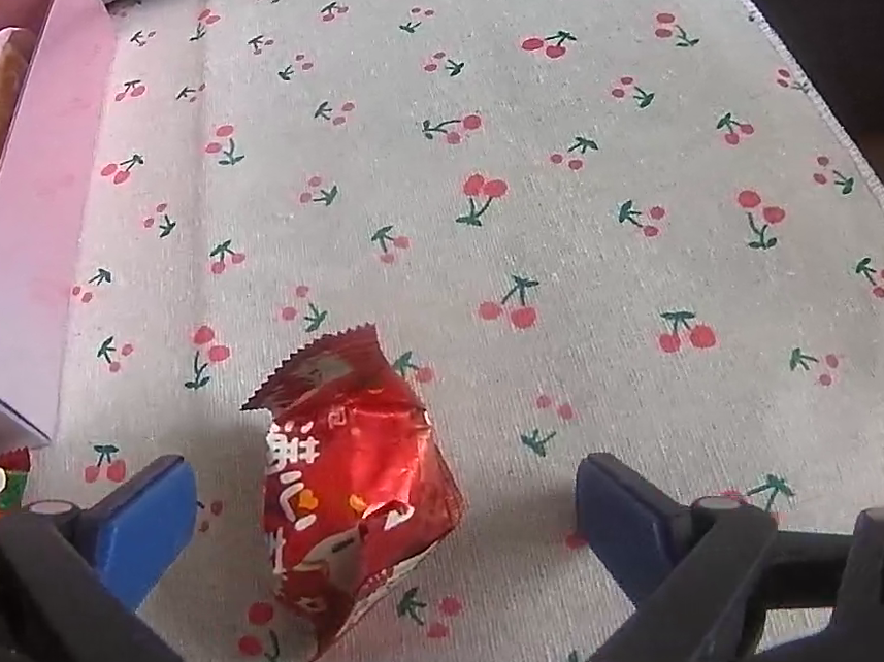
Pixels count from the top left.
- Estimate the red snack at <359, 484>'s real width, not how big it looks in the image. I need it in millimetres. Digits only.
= 38
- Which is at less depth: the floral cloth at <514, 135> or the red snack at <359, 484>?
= red snack
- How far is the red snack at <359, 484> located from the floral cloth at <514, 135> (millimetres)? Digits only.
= 125
